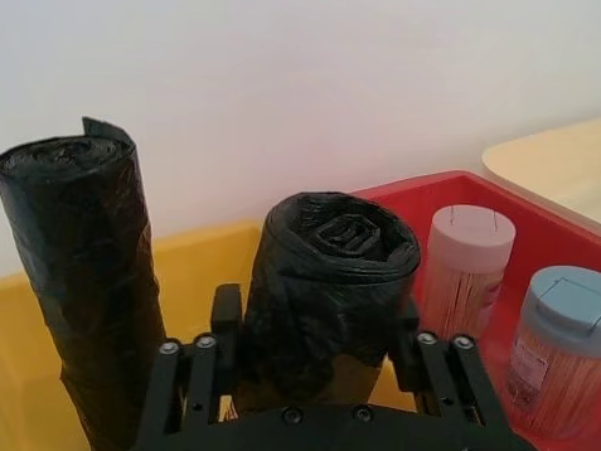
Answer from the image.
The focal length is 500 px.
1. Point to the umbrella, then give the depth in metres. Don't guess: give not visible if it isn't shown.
not visible
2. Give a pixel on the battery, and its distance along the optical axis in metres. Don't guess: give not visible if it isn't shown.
not visible
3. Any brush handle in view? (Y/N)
N
